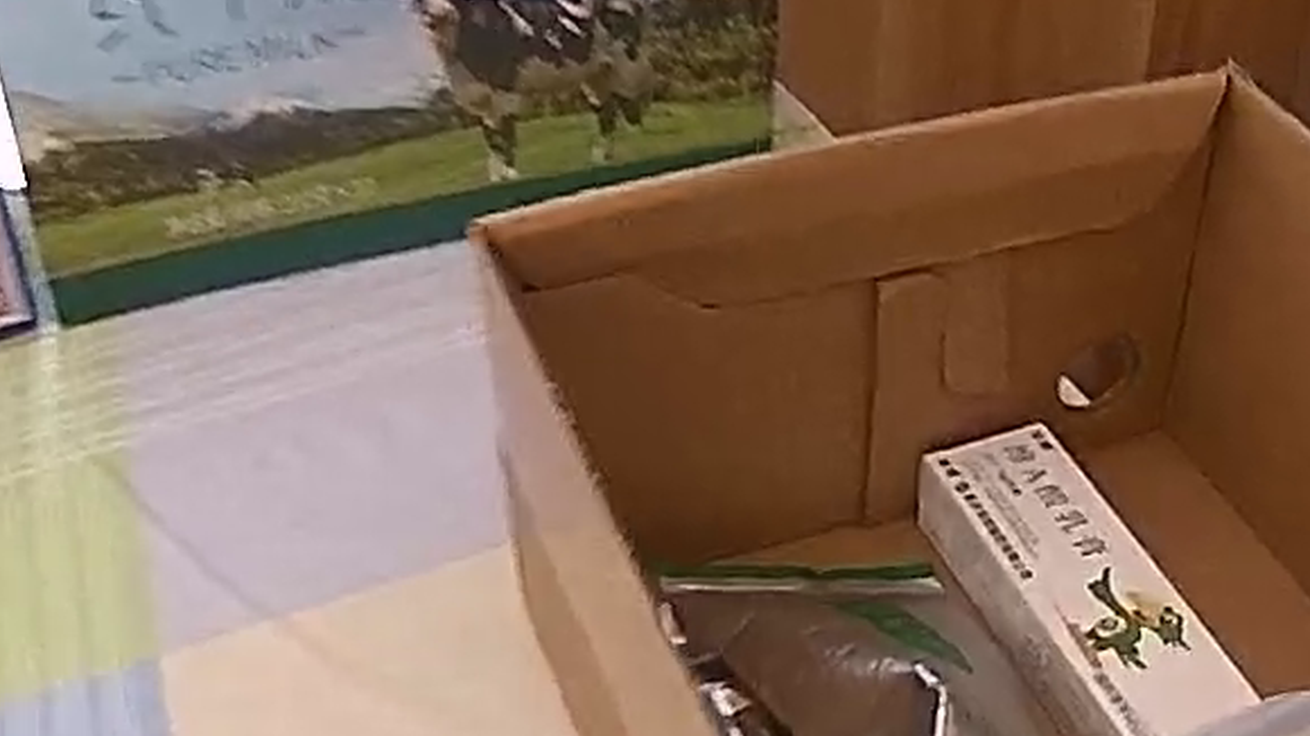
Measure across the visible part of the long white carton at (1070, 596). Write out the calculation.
Actual size ≈ 4.6 cm
Edges: (1005, 647), (1138, 543)
Size in pixels = √((1138 - 1005)² + (647 - 543)²) = 169 px
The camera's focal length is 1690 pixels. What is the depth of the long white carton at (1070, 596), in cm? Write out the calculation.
Distance = focal length · actual size / size in pixels = 1690 · 4.6 / 169 = 46.0 cm
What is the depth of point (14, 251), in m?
0.52
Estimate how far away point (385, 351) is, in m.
0.54
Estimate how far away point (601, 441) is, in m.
0.43
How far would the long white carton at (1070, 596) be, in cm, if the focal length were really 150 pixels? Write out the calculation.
Distance = focal length · actual size / size in pixels = 150 · 4.6 / 169 = 4.1 cm
